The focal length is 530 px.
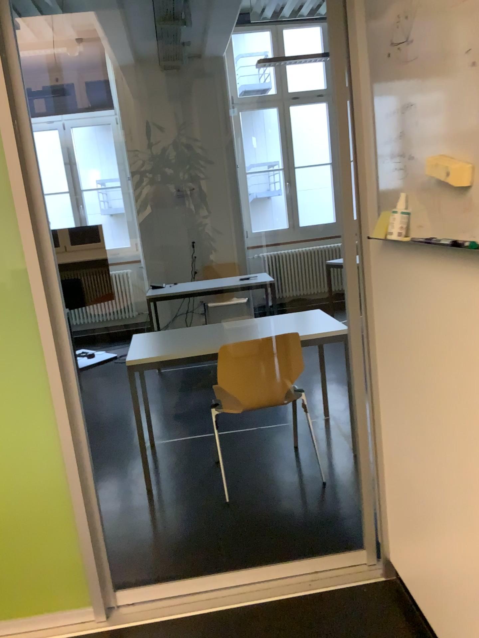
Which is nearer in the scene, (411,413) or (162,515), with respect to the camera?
(411,413)

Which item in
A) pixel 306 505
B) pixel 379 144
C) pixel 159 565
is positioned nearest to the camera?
pixel 379 144

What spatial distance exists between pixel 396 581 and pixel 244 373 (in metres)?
1.08

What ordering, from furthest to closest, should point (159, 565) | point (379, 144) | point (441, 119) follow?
1. point (159, 565)
2. point (379, 144)
3. point (441, 119)

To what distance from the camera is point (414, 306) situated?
1.50m

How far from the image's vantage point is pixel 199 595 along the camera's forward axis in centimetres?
199

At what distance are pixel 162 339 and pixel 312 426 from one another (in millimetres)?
1134

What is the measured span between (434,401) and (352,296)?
0.57 meters

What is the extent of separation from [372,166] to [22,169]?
1087 millimetres

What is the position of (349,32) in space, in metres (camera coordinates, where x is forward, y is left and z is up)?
(1.64, -0.34, 0.86)

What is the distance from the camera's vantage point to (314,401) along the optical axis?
3570mm

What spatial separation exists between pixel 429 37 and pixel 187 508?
7.36 feet

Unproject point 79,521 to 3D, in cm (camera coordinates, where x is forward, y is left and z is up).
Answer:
(187, 56, -73)

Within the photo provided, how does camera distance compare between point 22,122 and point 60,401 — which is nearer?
point 22,122

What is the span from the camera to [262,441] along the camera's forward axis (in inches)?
129

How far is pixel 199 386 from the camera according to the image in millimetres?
4527

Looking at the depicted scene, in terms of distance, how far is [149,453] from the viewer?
10.6 feet

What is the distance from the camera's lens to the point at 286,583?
6.57ft

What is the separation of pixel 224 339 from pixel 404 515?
1403 millimetres

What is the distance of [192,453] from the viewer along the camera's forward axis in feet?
10.5

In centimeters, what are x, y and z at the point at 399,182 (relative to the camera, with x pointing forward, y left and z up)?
(143, -43, 35)

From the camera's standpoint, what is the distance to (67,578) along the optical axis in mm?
1924

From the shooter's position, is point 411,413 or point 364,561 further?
point 364,561
